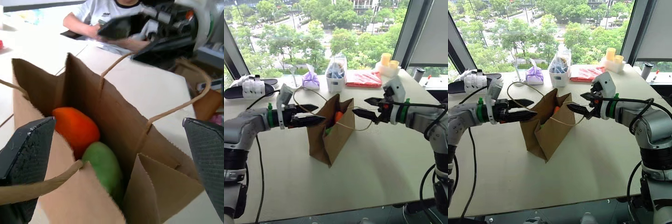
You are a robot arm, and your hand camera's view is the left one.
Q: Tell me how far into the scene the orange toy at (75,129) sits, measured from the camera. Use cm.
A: 21.1 cm
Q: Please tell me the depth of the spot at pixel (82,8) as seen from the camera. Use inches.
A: 43.3 in
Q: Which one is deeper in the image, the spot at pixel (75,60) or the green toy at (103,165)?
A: The spot at pixel (75,60)
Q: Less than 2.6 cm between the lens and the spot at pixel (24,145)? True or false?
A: False
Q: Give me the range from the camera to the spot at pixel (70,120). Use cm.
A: 21.4 cm
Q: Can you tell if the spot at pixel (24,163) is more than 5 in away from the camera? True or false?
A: False
